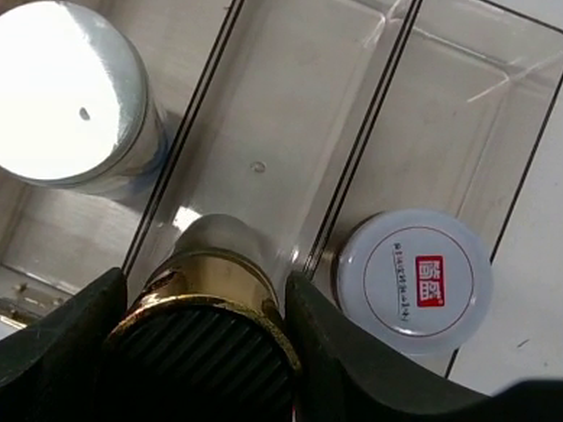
### how far apart the lavender-grey-capped jar at (417, 279) and the spot at (434, 236)
[inches]
If it isn't there, say 'skip'.
0.7

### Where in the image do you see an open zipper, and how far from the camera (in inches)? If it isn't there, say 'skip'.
skip

### Can the camera see the silver-capped jar right now?
yes

### Tell me the distance between the camera and the spot at (304, 351). [inches]
4.2

### Compute the depth of the spot at (514, 13) in camera coordinates. [inches]
12.3

